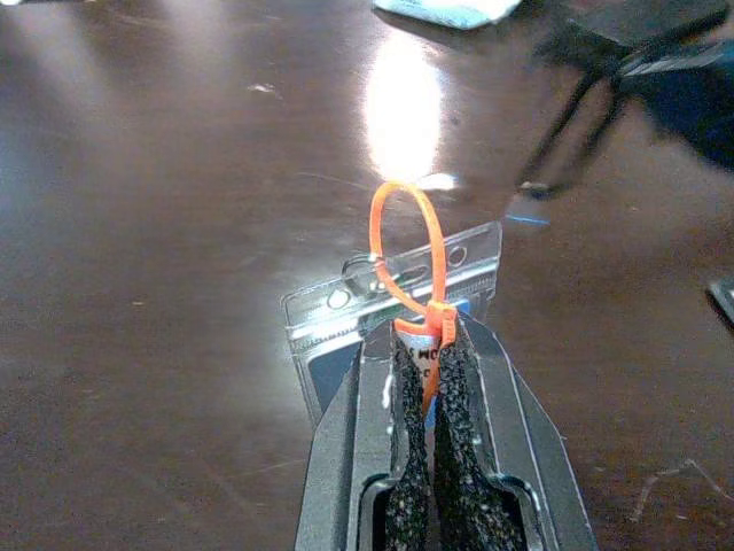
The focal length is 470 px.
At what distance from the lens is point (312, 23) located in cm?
52.9

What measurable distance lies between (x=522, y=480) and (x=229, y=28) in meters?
0.601

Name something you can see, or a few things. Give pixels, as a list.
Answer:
- clear plastic badge holder (334, 323)

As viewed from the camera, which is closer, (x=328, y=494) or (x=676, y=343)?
(x=328, y=494)

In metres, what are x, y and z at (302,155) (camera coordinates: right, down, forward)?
(-0.049, -0.085, 0.335)

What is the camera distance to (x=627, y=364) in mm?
200

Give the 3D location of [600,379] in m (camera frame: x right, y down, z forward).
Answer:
(0.096, 0.044, 0.196)

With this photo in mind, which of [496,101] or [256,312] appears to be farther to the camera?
[496,101]

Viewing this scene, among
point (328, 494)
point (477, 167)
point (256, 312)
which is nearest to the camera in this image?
point (328, 494)

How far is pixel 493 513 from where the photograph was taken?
6.3 centimetres

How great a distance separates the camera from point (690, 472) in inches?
6.66

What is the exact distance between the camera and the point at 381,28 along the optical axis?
498 millimetres

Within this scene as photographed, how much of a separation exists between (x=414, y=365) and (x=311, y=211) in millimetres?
213

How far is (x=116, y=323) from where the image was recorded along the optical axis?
0.767 feet

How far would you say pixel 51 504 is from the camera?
17.6cm

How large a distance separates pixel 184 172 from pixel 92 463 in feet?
0.677

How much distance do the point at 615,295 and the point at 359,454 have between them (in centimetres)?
20.0

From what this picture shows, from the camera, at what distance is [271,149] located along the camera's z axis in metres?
0.343
